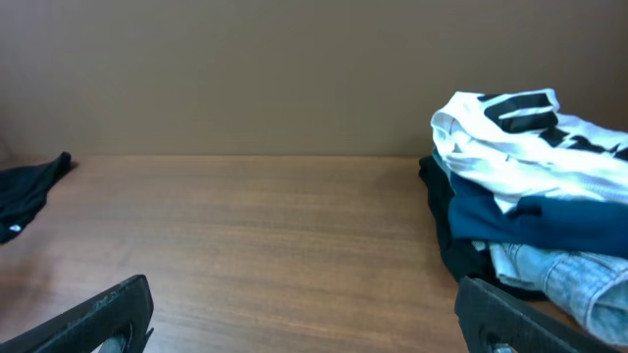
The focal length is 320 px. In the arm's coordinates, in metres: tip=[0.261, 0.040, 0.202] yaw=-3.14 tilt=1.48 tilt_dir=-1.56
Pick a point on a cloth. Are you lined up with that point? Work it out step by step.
Cloth: pixel (526, 150)
Going straight down, the gripper lands: below the picture
Offset right in the picture ≈ 0.211 m
Offset up in the picture ≈ 0.232 m
Picture right, in the arm's axes = (cos(yaw), sin(yaw)) = (cos(-3.14), sin(-3.14)) = (-1.000, -0.002)
Picture up, in the arm's axes = (-sin(yaw), cos(yaw)) = (0.002, -1.000)
Move = offset right * picture right + offset up * picture up = 0.211 * (-1.000, -0.002) + 0.232 * (0.002, -1.000) = (-0.211, -0.232) m
Target = tip + move = (0.261, 0.040) + (-0.211, -0.232) = (0.050, -0.192) m
Length of the move = sqrt((-0.211)^2 + (-0.232)^2) = 0.314 m
Lined up (within 0.02 m)? 0.314 >= 0.02, so no
